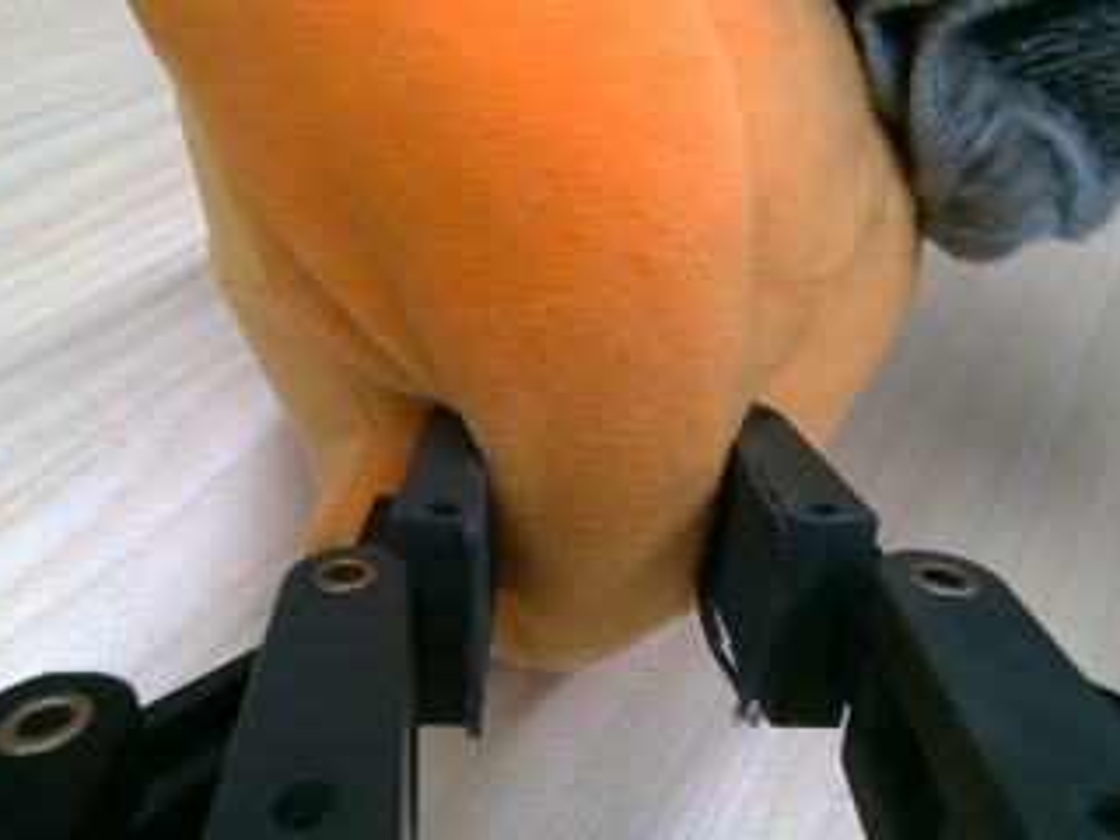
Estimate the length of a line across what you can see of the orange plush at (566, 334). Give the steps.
True size ≈ 10.6 cm
Endpoints: (246, 334), (890, 334)
Size in the image = 890 - 246 = 644 px
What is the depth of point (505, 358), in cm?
8.0
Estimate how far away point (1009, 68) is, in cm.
12.7
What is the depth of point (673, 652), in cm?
15.0
